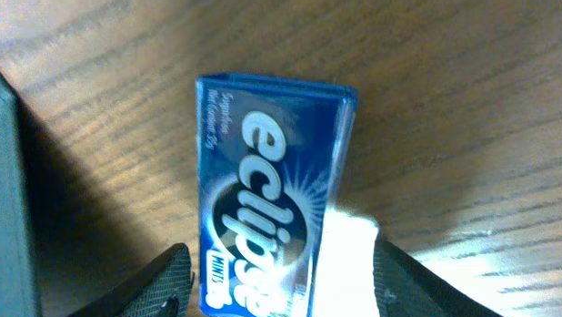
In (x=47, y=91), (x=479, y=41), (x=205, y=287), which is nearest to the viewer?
(x=479, y=41)

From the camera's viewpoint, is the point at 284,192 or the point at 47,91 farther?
the point at 47,91

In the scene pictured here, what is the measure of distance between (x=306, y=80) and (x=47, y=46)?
0.320 feet

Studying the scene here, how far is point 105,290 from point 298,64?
5.79 inches

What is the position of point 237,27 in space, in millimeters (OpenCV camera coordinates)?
(-13, -38, 85)

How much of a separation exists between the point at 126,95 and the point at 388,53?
0.088 meters

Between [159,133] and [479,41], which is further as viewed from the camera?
[159,133]

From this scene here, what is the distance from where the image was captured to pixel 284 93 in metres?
0.066

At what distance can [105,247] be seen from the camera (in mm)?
136

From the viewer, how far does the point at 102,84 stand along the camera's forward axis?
0.105m

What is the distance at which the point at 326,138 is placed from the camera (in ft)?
0.217

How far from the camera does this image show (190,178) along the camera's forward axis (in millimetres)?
109

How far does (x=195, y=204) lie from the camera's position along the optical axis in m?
0.112

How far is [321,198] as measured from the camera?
0.233 ft

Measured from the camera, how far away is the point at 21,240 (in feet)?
0.338

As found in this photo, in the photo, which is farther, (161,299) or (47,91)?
(47,91)

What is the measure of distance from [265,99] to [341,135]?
0.74 inches

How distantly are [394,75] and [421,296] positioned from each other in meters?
0.054

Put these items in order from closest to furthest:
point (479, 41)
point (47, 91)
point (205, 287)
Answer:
point (479, 41) < point (205, 287) < point (47, 91)

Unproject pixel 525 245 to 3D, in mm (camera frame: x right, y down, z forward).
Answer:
(69, 25, 84)

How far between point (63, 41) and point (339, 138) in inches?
4.15

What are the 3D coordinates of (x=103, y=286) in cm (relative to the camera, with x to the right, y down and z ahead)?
(-9.0, 6.5, 14.8)

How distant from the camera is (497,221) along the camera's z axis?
0.083 meters
